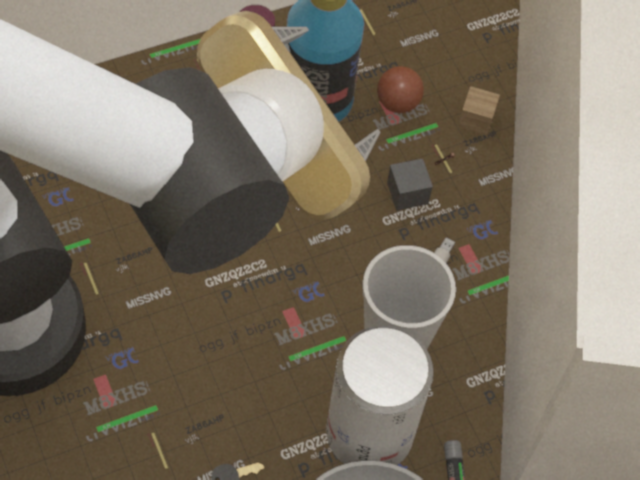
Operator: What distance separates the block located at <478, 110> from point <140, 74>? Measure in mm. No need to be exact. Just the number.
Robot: 292
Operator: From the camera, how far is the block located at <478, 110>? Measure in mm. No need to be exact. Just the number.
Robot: 1182
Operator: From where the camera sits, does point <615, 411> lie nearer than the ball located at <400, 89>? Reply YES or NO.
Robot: YES
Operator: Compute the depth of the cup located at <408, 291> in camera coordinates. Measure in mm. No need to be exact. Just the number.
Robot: 1068
